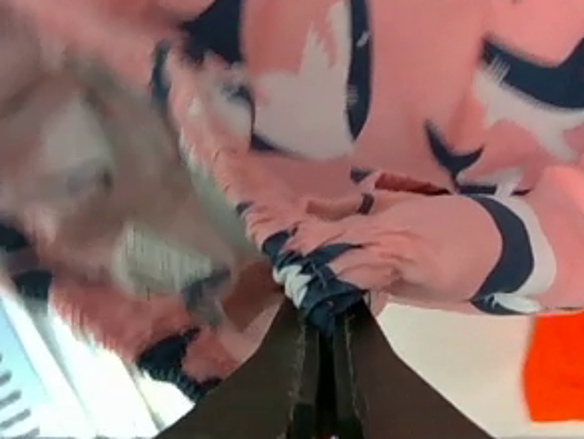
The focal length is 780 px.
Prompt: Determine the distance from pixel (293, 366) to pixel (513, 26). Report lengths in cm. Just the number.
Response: 38.5

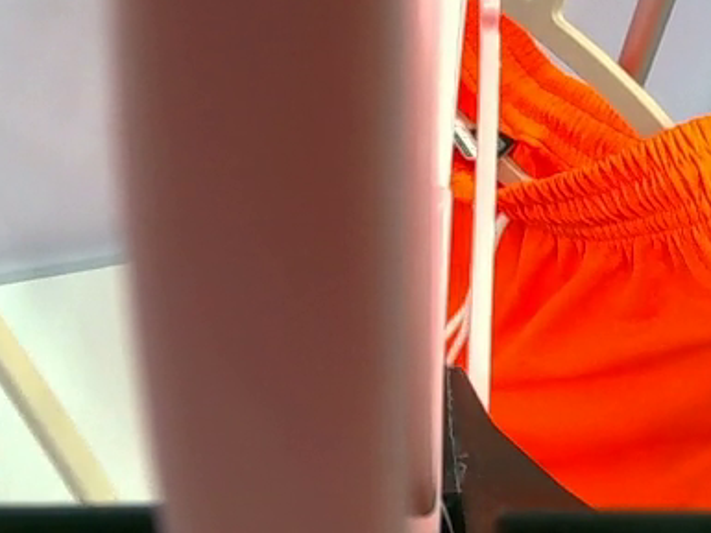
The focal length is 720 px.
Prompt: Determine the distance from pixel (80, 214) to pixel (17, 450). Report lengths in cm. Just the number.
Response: 24.4

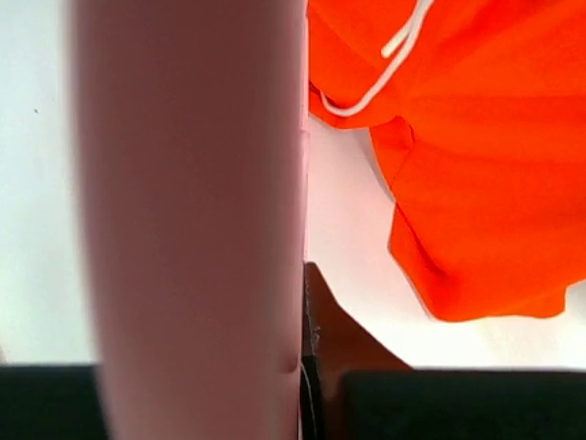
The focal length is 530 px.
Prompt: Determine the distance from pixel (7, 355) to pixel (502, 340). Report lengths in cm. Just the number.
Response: 47.3

